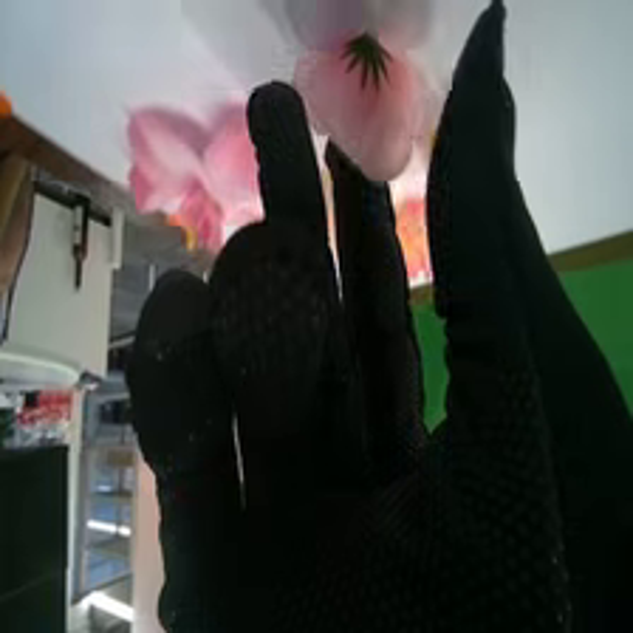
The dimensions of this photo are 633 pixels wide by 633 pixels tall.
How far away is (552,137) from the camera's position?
16.9cm

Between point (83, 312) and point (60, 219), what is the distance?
0.983ft

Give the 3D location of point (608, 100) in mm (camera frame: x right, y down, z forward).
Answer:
(138, -57, 151)

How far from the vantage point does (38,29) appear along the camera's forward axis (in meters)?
0.117

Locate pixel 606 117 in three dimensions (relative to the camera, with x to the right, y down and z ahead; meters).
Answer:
(0.144, -0.056, 0.160)

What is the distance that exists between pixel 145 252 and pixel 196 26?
2.506 metres

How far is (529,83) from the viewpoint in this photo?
14.2cm

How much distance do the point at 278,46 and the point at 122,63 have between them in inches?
2.50

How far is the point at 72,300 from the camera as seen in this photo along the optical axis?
173.2cm

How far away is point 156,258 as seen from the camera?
237.9 cm

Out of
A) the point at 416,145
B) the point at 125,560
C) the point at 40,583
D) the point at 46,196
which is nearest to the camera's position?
the point at 416,145

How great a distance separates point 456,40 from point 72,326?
6.998ft

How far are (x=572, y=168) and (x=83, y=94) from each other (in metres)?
0.261

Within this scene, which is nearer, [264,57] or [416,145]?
[264,57]

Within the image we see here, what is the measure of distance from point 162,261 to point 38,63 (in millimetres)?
2528

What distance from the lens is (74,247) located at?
5.770 feet

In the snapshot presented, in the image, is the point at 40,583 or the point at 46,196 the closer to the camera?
the point at 40,583

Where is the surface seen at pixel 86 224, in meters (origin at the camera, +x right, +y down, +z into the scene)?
(-1.334, -0.289, 1.809)

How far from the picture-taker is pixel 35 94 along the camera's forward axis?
5.44 inches

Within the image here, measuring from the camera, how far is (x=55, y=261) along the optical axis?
1.672 m

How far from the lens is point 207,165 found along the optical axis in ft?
0.509

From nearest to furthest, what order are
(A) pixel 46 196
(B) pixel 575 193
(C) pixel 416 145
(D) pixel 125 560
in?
(C) pixel 416 145, (B) pixel 575 193, (A) pixel 46 196, (D) pixel 125 560
